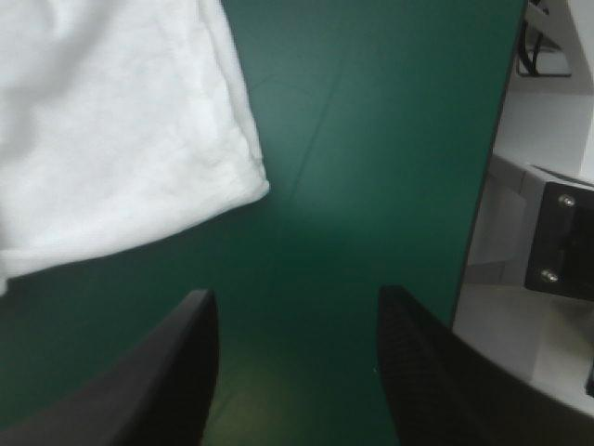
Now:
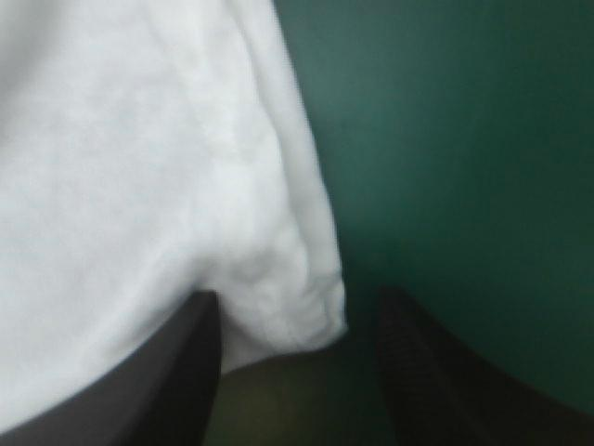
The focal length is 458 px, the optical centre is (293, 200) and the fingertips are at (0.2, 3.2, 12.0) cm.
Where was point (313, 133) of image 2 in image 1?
[245, 83]
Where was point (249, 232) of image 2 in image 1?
[213, 130]
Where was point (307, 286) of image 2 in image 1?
[248, 157]
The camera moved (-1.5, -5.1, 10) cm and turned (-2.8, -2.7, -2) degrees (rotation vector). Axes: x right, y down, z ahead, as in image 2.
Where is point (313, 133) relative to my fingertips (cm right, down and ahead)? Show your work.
In image 1: (245, 83)
Lens distortion: small
With the camera's turn undone = (245, 83) rotated by (2.8, 2.7, 2) degrees = (271, 58)
Shift in y = 58 - 133 = -75 px
Pixels from centre = 58 - 200 = -142 px
Depth = (focal length * move down - pixels from centre * move ahead) / shift = (458 * (-5.1) - (-142) * 10) / (-75) = (-2335.8 - (-1420)) / (-75) = -915.8 / (-75) = 12.2 cm
Right of the camera = (x - centre x) * depth / focal length = (313 - 293) * 12.2 / 458 = 0.5 cm
Down from the camera = (y - centre y) * depth / focal length = (133 - 200) * 12.2 / 458 = -1.8 cm
From the fingertips = (right, down, depth) - fingertips = (0.5, -1.8, 12.2) - (0.2, 3.2, 12.0) = (0.3, -5.0, 0.2) cm
Is that point where the fingertips would close? no
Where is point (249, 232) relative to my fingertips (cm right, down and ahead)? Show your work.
In image 1: (213, 130)
Lens distortion: small
With the camera's turn undone = (213, 130) rotated by (2.8, 2.7, 2) degrees = (237, 105)
Shift in y = 105 - 232 = -127 px
Pixels from centre = 105 - 200 = -95 px
Depth = (focal length * move down - pixels from centre * move ahead) / shift = (458 * (-5.1) - (-95) * 10) / (-127) = (-2335.8 - (-950)) / (-127) = -1385.8 / (-127) = 10.9 cm
Right of the camera = (x - centre x) * depth / focal length = (249 - 293) * 10.9 / 458 = -1.0 cm
Down from the camera = (y - centre y) * depth / focal length = (232 - 200) * 10.9 / 458 = 0.8 cm
From the fingertips = (right, down, depth) - fingertips = (-1.0, 0.8, 10.9) - (0.2, 3.2, 12.0) = (-1.2, -2.4, -1.1) cm
Is that point where the fingertips would close? no
